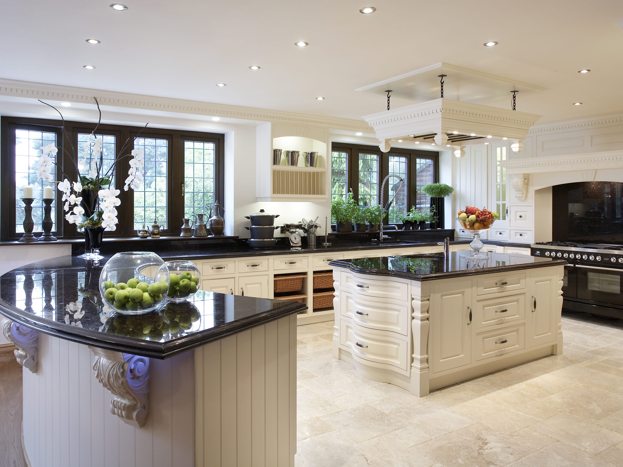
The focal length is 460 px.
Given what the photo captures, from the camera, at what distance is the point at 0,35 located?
9.88ft

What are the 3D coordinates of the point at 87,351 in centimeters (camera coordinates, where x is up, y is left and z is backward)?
(-46, 87, -180)

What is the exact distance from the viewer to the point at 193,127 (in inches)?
208

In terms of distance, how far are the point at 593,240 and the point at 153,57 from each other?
5.71 meters

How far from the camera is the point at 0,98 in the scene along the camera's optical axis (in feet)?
13.7

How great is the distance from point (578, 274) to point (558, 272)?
1.64 meters

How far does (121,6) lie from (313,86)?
2032 millimetres

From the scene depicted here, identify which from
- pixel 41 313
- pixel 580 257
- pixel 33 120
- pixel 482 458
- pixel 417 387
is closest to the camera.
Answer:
pixel 41 313

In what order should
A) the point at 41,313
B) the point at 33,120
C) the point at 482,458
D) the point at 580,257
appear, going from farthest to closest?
the point at 580,257
the point at 33,120
the point at 482,458
the point at 41,313

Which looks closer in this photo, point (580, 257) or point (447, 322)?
point (447, 322)

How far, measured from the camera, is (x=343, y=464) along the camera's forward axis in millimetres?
2421

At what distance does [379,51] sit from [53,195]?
3482 mm

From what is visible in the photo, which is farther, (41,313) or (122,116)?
(122,116)

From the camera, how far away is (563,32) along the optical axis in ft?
9.61

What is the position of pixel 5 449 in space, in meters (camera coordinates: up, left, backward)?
(-1.24, 1.76, -2.66)

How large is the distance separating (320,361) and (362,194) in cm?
337

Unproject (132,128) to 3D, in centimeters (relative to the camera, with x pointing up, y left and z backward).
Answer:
(118, 201, -516)

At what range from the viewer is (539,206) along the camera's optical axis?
629cm

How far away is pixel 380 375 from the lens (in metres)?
3.57

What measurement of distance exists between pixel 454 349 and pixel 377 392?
26.5 inches

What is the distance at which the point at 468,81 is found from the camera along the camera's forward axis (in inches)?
158

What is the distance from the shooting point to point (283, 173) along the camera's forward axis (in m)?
5.65
